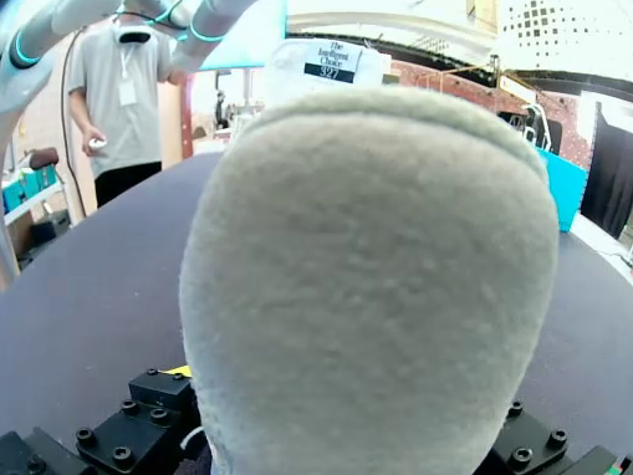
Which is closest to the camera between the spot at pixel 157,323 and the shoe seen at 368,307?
The shoe seen at 368,307

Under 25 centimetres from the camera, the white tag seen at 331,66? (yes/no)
Yes

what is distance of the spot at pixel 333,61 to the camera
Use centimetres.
13.6 centimetres

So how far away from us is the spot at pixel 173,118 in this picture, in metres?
3.676 metres

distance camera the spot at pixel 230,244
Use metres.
0.042 metres

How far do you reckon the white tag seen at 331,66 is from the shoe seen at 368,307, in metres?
0.156 metres

